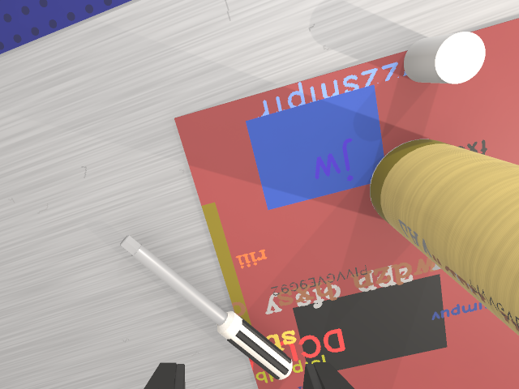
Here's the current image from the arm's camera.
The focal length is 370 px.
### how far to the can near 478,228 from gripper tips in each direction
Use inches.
right by 3.3 in, up by 0.9 in, forward by 1.6 in

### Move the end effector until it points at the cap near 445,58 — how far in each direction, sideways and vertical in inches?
right by 3.9 in, up by 3.2 in

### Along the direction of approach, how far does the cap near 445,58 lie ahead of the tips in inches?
4.0 in

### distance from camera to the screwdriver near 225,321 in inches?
9.1 in

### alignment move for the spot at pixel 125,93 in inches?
left by 2.2 in, up by 2.5 in

